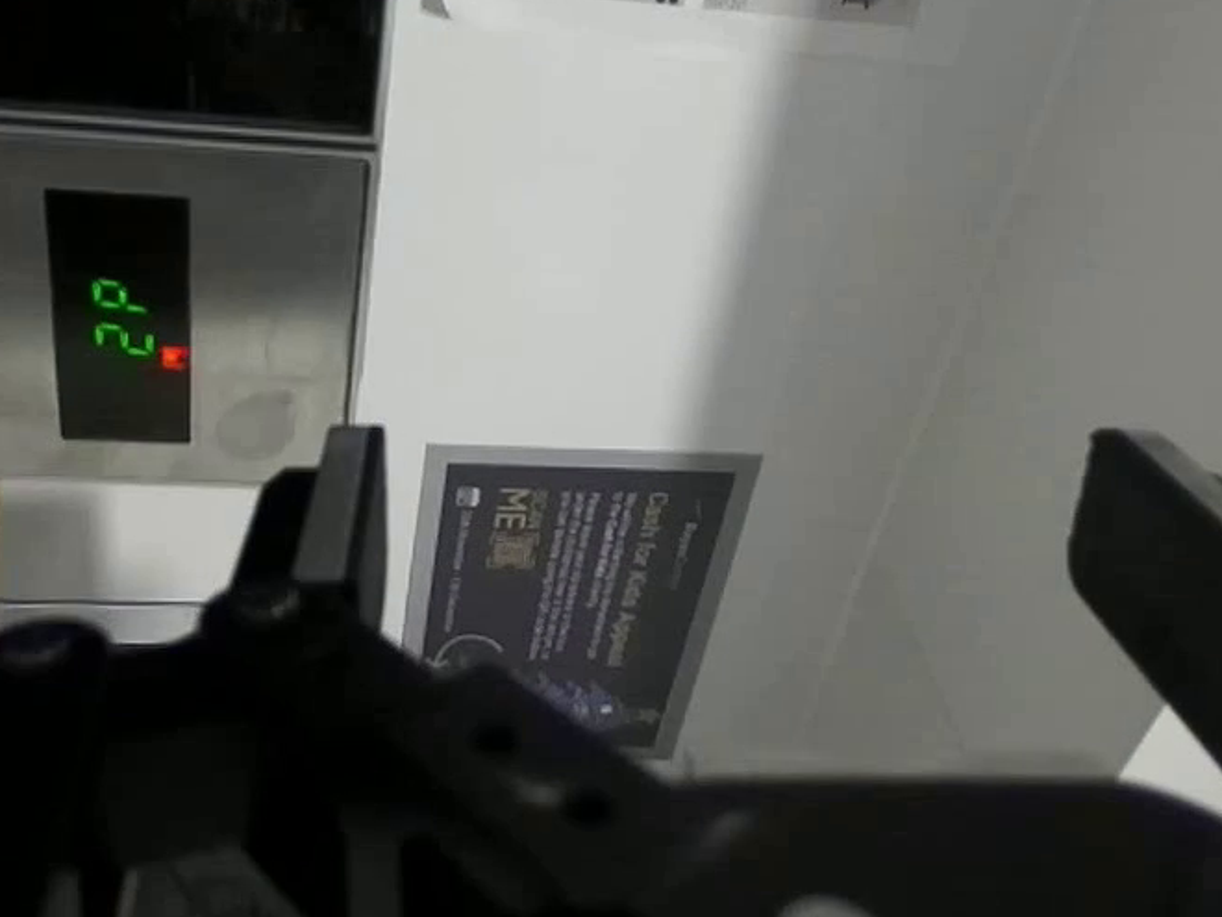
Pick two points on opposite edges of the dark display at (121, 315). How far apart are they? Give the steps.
True size ≈ 2.4 cm
Edge pixels: (52, 318), (189, 314)
Size in pixels = √((189 − 52)² + (318 − 314)²) = 137 px
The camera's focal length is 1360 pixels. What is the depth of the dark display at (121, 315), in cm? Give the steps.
Distance from the camera = focal length × true size ÷ size in pixels = 1360 × 2.4 ÷ 137 = 23.8 cm
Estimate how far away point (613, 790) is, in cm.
8.8
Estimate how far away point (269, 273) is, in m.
0.24
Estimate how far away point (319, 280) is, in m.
0.25
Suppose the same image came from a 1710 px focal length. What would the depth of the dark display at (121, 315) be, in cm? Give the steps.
Distance from the camera = focal length × true size ÷ size in pixels = 1710 × 2.4 ÷ 137 = 30.0 cm
